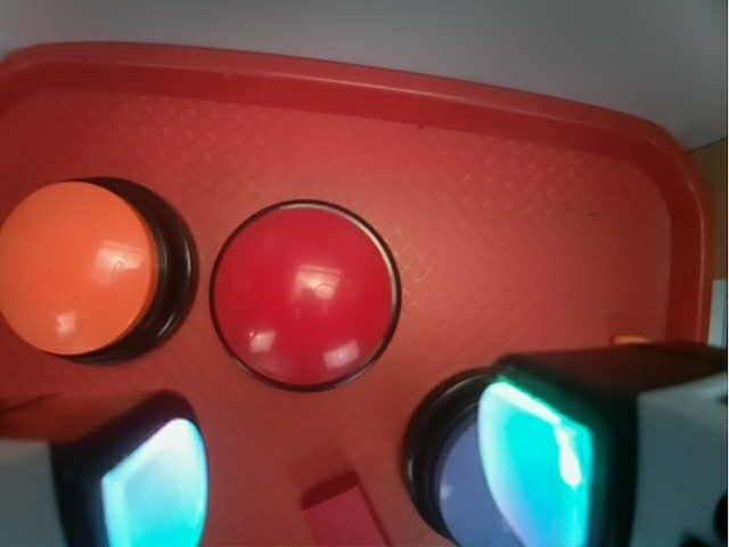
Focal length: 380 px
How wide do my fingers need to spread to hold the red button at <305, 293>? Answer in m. 0.075 meters.
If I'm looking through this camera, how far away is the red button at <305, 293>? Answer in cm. 14.7 centimeters.
